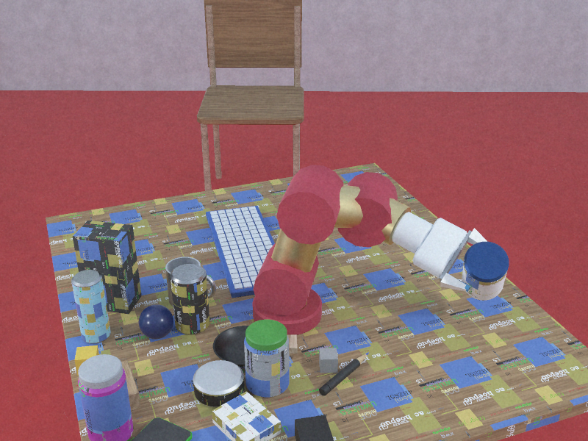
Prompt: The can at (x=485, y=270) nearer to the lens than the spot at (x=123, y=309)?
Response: yes

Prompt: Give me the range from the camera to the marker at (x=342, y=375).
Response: 1.23m

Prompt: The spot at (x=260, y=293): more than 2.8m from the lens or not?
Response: no

